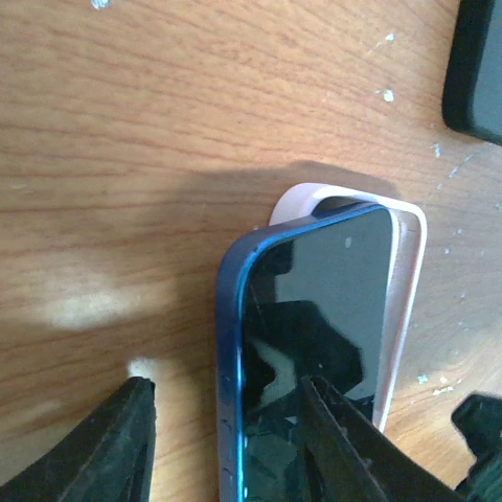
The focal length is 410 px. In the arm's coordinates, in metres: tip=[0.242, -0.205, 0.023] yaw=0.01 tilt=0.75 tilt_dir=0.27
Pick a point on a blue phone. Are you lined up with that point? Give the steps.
Blue phone: at (301, 282)
Going straight down, the gripper lands at: (226, 402)
Offset right in the image: about 0.020 m
Offset up in the image: about 0.026 m
Image right, in the arm's axes = (cos(yaw), sin(yaw)) = (cos(0.01), sin(0.01)) = (1.000, 0.010)
Image up, in the arm's axes = (-sin(yaw), cos(yaw)) = (-0.010, 1.000)
Move = offset right * image right + offset up * image up = 0.020 * (1.000, 0.010) + 0.026 * (-0.010, 1.000) = (0.020, 0.026) m
Target = tip + move = (0.242, -0.205) + (0.020, 0.026) = (0.262, -0.179) m
Distance to move = sqrt(0.020^2 + 0.026^2) = 0.033 m
Lined up (within 0.02 m)? 0.033 >= 0.02, so no
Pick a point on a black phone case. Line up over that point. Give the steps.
Black phone case: at (501, 36)
Going straight down, the gripper lands at: (226, 402)
Offset right in the image: about 0.146 m
Offset up in the image: about 0.100 m
Image right, in the arm's axes = (cos(yaw), sin(yaw)) = (cos(0.01), sin(0.01)) = (1.000, 0.010)
Image up, in the arm's axes = (-sin(yaw), cos(yaw)) = (-0.010, 1.000)
Move = offset right * image right + offset up * image up = 0.146 * (1.000, 0.010) + 0.100 * (-0.010, 1.000) = (0.145, 0.101) m
Target = tip + move = (0.242, -0.205) + (0.145, 0.101) = (0.387, -0.104) m
Distance to move = sqrt(0.145^2 + 0.101^2) = 0.177 m
Lined up before moving (within 0.02 m)? 0.177 >= 0.02, so no
